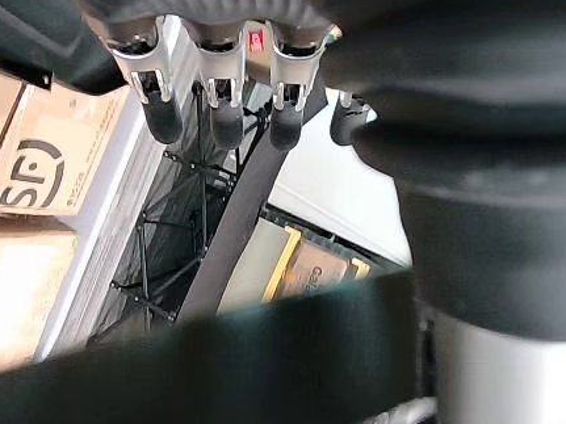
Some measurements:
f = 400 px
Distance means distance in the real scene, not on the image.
How much is the distance from the point at (130, 47) to the point at (93, 189)?
Answer: 0.430 metres
depth from camera for the point at (130, 34)
Answer: 0.113 metres
I'd like the distance from the camera to the point at (235, 109).
Answer: 0.176 metres
How much farther into the scene does the point at (93, 189) lie than the point at (130, 47)?
Answer: 0.381 metres
In this image, is the point at (166, 101) over 0.4 metres away from the camera?
Answer: no
Need depth of the point at (93, 244) from the camera.
Answer: 0.509 metres
please estimate depth for the point at (12, 131)
Answer: 0.332 metres
Calculate the distance from the point at (12, 131) to the point at (130, 34).
Answer: 0.289 metres
